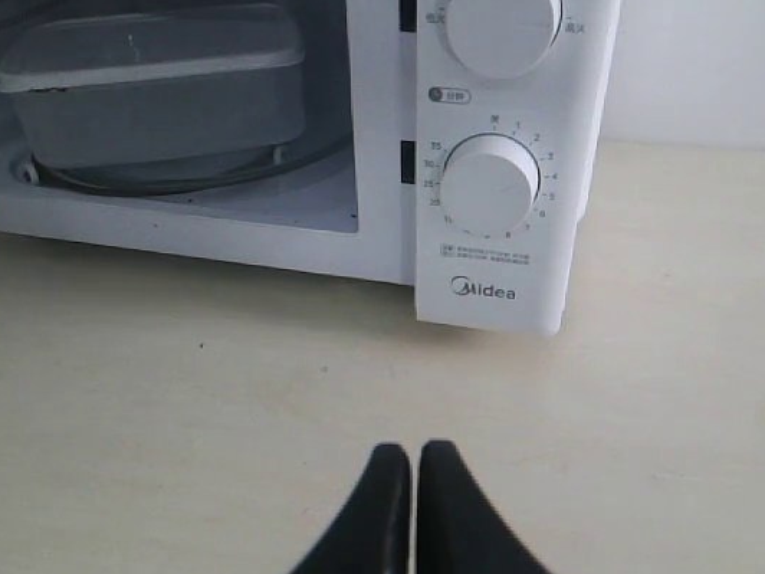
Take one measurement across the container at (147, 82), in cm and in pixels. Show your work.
Real size ≈ 17.3 cm
Edge pixels: (12, 101), (301, 73)
Size in pixels = √((301 - 12)² + (101 - 73)²) = 290 px
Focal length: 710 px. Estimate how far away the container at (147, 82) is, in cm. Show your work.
Depth = focal length · real size / size in pixels = 710 · 17.3 / 290 = 42.4 cm
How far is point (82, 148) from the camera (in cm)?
45.1
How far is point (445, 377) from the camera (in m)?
0.394
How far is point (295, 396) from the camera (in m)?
0.382
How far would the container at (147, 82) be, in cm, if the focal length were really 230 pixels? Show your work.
Depth = focal length · real size / size in pixels = 230 · 17.3 / 290 = 13.7 cm
